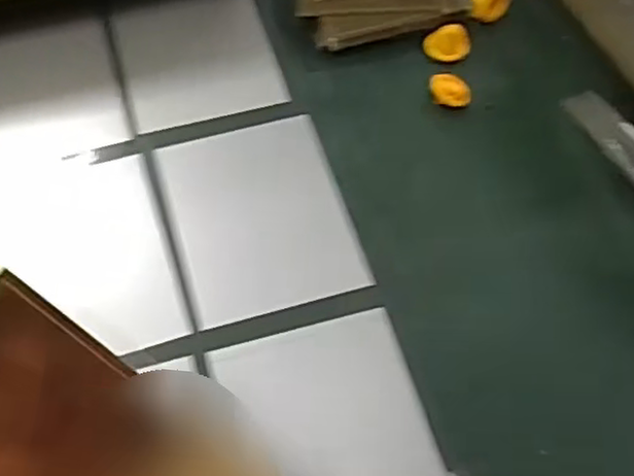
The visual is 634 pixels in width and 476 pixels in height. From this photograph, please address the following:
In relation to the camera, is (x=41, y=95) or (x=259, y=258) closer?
(x=259, y=258)

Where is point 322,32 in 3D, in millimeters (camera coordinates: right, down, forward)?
(2, -110, 378)

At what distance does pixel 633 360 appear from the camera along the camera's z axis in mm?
319

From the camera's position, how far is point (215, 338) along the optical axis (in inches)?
12.16

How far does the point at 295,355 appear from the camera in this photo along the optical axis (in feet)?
1.017

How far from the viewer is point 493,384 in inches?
12.22

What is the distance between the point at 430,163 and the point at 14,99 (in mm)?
220

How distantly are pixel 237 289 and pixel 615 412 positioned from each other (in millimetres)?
167

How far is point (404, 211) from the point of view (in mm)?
343

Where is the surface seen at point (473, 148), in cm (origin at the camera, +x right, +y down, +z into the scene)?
(7.8, -4.5, 36.3)

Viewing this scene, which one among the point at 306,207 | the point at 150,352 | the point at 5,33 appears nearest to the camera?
the point at 150,352

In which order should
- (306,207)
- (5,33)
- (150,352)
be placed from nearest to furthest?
(150,352) < (306,207) < (5,33)

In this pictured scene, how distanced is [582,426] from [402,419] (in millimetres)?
74

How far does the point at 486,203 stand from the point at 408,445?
12.4 cm

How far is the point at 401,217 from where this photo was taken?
13.44 inches

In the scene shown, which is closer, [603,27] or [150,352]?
[150,352]

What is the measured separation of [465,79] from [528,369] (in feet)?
0.522

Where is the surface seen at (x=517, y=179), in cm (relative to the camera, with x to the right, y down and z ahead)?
(9.7, -2.9, 35.7)

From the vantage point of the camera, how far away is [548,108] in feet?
1.229

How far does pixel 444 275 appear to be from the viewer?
1.081 feet

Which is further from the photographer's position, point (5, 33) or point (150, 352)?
point (5, 33)

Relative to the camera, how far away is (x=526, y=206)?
1.146 ft

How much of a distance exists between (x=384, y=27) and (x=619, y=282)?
0.172m
